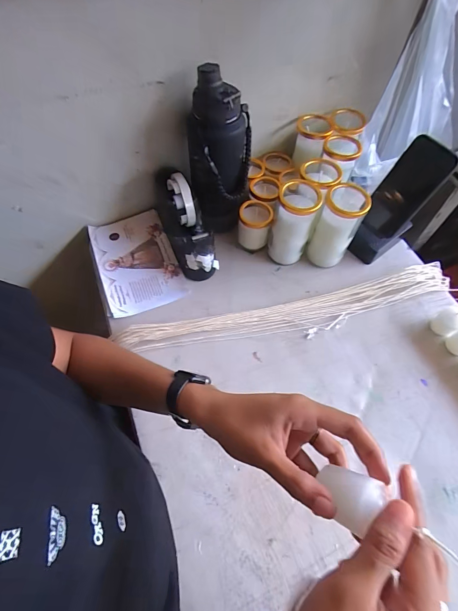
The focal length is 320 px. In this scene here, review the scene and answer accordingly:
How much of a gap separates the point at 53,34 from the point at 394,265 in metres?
0.644

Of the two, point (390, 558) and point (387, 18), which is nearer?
point (390, 558)

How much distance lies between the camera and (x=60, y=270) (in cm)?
67.5

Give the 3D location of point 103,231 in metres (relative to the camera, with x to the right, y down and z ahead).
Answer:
(-0.252, -0.148, 0.640)

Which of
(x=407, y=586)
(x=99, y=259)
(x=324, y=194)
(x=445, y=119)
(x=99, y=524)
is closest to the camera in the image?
(x=407, y=586)

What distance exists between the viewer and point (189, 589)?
1.195ft

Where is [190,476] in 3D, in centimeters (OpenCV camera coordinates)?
(-5.1, 22.9, 43.0)

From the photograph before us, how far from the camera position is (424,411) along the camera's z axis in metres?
0.480

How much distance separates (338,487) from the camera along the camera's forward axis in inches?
8.85

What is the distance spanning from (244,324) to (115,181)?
0.358m

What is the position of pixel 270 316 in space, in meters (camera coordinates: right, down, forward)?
(0.071, 0.018, 0.551)

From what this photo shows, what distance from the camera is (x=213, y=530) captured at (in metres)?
0.399

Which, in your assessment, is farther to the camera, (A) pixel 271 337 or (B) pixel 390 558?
(A) pixel 271 337

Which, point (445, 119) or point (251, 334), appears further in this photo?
point (445, 119)

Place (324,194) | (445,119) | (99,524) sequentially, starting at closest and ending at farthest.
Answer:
(99,524), (324,194), (445,119)

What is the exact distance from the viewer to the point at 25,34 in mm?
397

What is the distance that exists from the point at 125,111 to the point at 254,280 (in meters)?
0.347

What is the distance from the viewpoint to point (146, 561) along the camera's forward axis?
0.295 m

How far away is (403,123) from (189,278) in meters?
0.545

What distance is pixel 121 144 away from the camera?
0.546m

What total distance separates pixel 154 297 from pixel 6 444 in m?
0.380

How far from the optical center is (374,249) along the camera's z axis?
0.601m

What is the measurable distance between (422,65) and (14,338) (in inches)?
29.78
